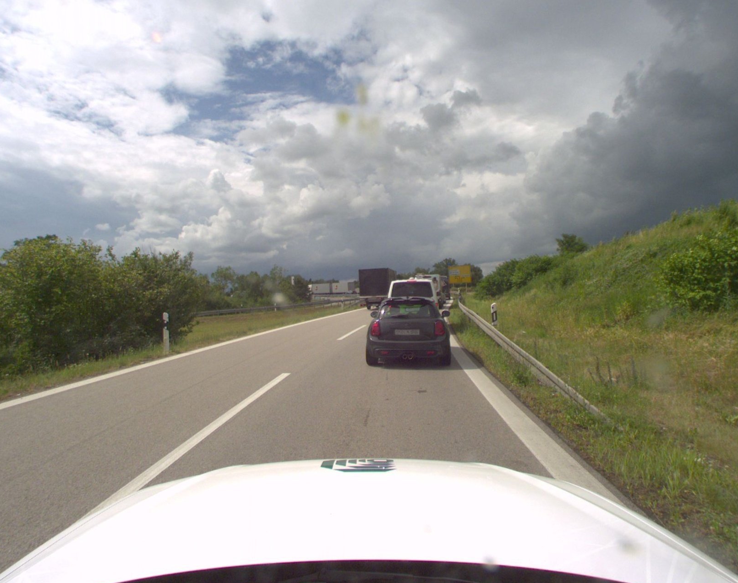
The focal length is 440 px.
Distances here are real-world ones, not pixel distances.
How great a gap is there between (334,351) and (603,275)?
55.6 feet

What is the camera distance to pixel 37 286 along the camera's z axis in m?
14.3

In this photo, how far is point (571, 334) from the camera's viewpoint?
12.7m

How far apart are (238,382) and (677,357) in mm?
7519

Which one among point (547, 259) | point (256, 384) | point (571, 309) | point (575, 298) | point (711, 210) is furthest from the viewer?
point (547, 259)

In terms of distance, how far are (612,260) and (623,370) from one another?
1859 centimetres

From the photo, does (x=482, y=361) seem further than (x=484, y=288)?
No

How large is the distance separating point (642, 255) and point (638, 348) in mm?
13746

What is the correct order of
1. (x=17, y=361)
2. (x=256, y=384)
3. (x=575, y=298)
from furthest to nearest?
(x=575, y=298), (x=17, y=361), (x=256, y=384)

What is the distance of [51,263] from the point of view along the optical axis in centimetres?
1506

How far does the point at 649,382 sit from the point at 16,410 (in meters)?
9.41

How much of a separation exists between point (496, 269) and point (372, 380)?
54537 millimetres

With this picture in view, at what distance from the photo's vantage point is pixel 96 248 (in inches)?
697

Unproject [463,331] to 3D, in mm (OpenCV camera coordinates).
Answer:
(3187, 1340, 15312)

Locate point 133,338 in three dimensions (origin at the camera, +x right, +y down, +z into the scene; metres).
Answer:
(-8.54, 1.67, 15.71)

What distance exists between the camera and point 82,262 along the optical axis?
49.9ft

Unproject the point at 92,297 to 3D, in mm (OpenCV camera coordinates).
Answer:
(-10643, 234, 16602)

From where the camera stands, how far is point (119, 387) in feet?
24.3

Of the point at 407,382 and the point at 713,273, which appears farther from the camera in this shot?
the point at 713,273

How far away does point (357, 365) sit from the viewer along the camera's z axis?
9193 millimetres

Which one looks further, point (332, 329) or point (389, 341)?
point (332, 329)

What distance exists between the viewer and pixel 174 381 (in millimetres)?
7884

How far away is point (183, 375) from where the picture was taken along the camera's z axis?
843 cm
